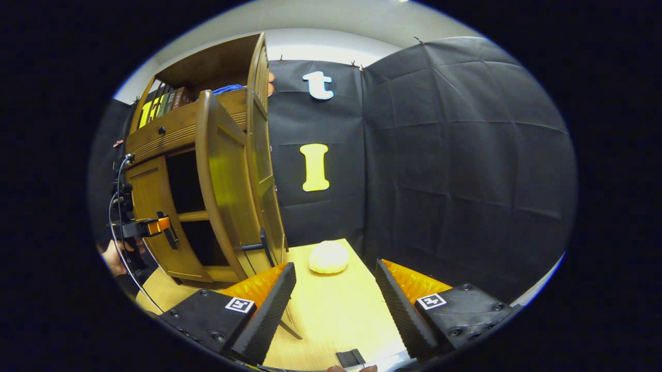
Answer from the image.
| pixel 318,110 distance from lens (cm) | 97.8 |
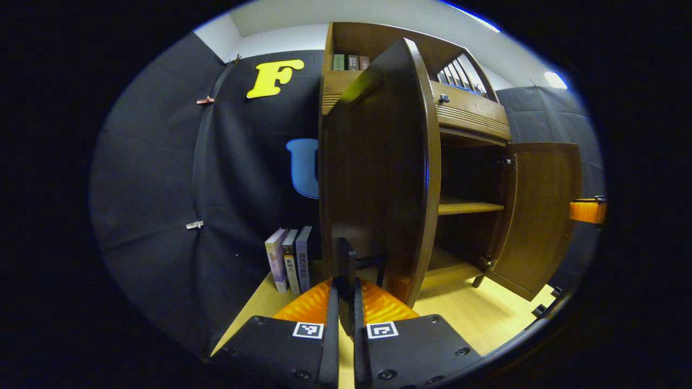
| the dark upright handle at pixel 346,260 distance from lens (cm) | 11.9 |
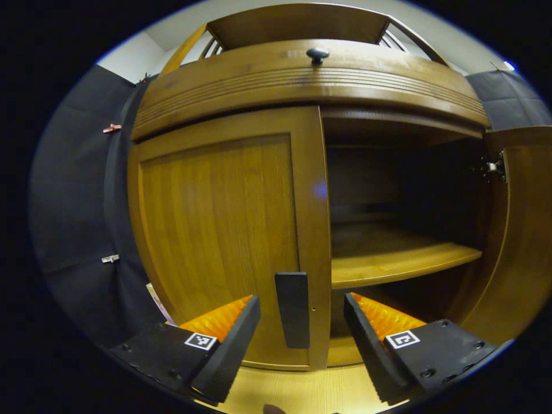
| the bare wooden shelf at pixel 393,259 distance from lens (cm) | 23.4 |
